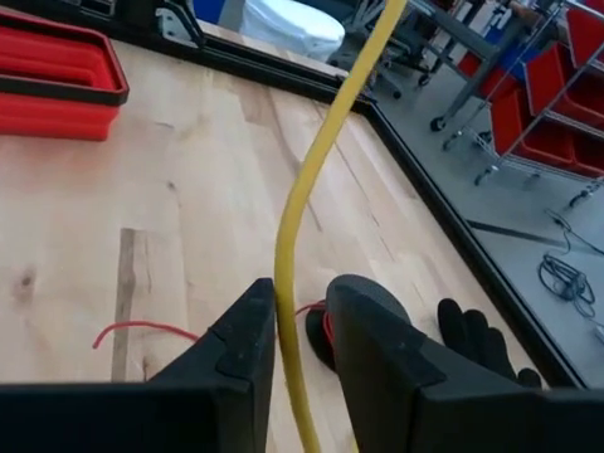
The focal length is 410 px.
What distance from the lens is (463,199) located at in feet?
8.599

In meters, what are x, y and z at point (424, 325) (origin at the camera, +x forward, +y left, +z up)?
(0.354, -0.102, -0.083)

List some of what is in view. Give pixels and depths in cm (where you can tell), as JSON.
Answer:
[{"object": "black glove", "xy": [472, 340], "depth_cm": 34.1}, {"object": "thin red cord", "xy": [139, 324]}, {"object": "yellow cord", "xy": [292, 215]}, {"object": "table", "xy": [13, 239], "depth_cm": 23.7}]

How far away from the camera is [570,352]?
188.7 cm

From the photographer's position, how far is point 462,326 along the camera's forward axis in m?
0.347

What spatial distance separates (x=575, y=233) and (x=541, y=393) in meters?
3.516

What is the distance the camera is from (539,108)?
2.667m

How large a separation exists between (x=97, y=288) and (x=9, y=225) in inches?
2.83

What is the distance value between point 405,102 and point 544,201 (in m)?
1.336

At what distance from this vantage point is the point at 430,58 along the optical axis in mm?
4004

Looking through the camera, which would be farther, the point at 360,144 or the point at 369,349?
the point at 360,144

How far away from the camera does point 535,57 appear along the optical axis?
2799 mm

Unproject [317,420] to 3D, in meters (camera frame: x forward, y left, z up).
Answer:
(0.244, -0.009, -0.116)

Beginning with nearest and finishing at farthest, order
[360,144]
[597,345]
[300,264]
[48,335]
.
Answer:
1. [48,335]
2. [300,264]
3. [360,144]
4. [597,345]

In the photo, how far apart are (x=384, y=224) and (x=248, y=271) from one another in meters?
0.193

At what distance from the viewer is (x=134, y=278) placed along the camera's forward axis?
0.842 ft

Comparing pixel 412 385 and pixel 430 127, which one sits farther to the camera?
pixel 430 127

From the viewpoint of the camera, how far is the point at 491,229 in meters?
2.462
